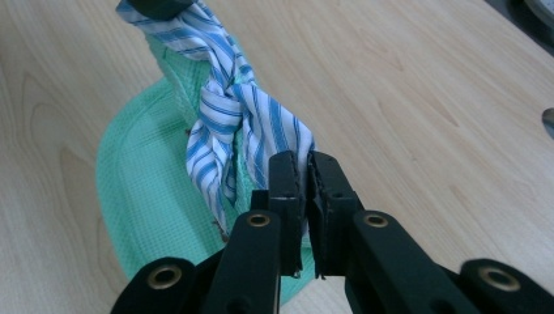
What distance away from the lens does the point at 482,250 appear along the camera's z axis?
20.4cm

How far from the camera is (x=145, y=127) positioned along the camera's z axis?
203mm

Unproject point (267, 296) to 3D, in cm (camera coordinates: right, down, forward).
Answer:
(-0.2, 2.3, 4.8)

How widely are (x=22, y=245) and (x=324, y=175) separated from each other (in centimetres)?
18.5

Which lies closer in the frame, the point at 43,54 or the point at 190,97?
the point at 190,97

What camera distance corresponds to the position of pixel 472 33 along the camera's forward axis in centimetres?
31.3

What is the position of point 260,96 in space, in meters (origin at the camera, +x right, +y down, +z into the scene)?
(-0.005, -0.020, 0.096)

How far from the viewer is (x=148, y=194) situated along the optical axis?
0.602 feet

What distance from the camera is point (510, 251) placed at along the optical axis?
0.679ft

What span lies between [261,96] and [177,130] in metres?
0.129

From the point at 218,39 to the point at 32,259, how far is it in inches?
6.37

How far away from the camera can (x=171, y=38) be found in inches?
5.18

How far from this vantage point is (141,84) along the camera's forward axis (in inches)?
8.66

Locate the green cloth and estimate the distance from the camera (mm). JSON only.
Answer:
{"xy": [150, 190], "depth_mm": 185}

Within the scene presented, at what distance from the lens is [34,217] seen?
0.169 m

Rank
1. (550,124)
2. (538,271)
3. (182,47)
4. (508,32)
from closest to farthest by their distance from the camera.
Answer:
(182,47) < (538,271) < (550,124) < (508,32)

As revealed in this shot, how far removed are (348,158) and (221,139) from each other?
13.6 cm

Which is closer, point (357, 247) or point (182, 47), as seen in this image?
point (357, 247)
